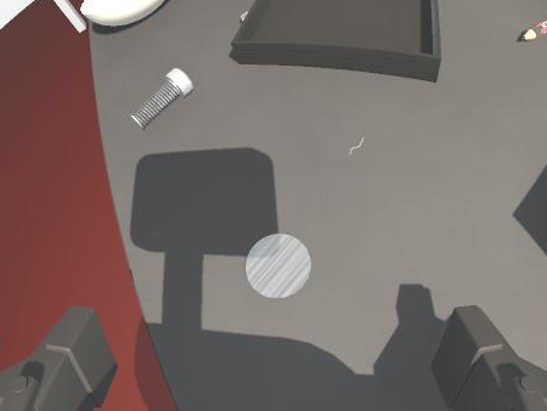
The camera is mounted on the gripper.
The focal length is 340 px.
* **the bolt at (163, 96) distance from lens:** 16.6 centimeters.
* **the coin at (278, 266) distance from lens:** 12.3 centimeters.
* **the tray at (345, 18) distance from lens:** 17.2 centimeters.
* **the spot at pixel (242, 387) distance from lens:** 10.9 centimeters.
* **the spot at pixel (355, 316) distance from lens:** 11.2 centimeters.
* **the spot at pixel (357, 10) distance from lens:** 17.4 centimeters.
